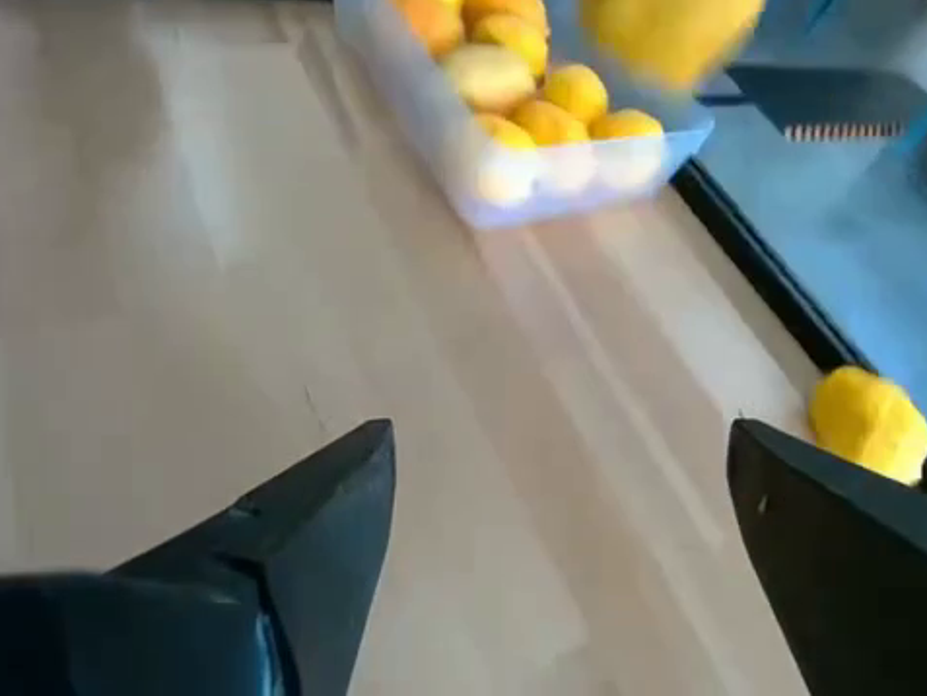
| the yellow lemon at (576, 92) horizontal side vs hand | right |
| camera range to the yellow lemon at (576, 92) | 0.440 m |
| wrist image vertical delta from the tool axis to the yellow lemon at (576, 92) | up by 0.065 m |
